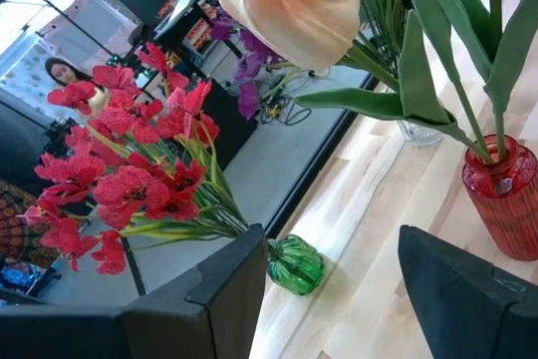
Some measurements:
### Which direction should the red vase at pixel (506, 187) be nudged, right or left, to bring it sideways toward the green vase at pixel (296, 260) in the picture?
left

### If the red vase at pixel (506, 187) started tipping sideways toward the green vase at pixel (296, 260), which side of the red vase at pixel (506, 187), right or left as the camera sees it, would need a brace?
left

